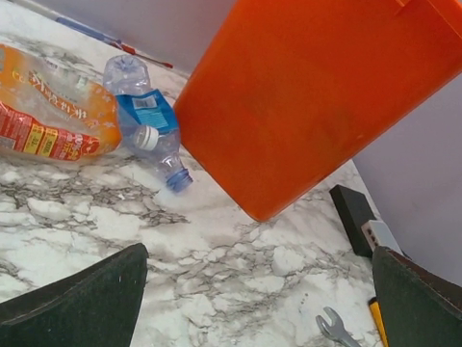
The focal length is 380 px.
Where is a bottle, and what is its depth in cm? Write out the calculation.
Location: (148, 120)
Endpoints: (123, 55), (168, 187)
Size in the image = sqrt((168 - 123)^2 + (187 - 55)^2) = 139 px
Real size: about 19.3 cm
Depth = focal length * real size / size in the image = 380 * 19.3 / 139 = 52.8 cm
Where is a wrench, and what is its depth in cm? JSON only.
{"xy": [334, 332], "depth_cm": 55.6}
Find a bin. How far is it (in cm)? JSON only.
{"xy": [319, 58], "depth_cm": 44.1}
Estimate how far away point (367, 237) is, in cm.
74.5
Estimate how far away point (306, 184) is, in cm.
53.8
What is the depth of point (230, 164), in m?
0.56
